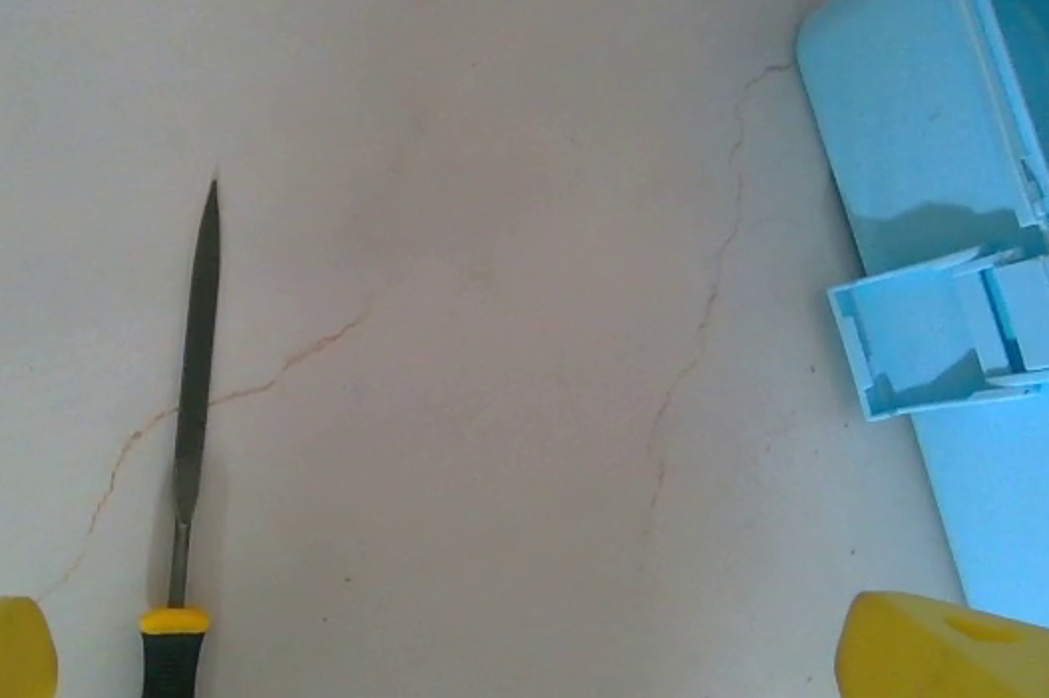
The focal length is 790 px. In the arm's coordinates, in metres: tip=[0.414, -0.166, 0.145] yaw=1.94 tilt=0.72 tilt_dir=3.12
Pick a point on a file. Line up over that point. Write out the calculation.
File: pixel (194, 388)
Going straight down, the gripper lands at: (296, 569)
Error right in the image ≈ -0.028 m
Error up in the image ≈ 0.049 m
Image right, in the arm's axes = (cos(yaw), sin(yaw)) = (cos(1.94), sin(1.94)) = (-0.361, 0.933)
Image up, in the arm's axes = (-sin(yaw), cos(yaw)) = (-0.933, -0.361)
Move = error right × image right + error up × image up = -0.028 × (-0.361, 0.933) + 0.049 × (-0.933, -0.361) = (-0.036, -0.044) m
Goal = tip + move = (0.414, -0.166) + (-0.036, -0.044) = (0.378, -0.210) m
Distance to move = √((-0.036)² + (-0.044)²) = 0.057 m
Lined up to begin with (within 0.02 m)? 0.057 ≥ 0.02, so no
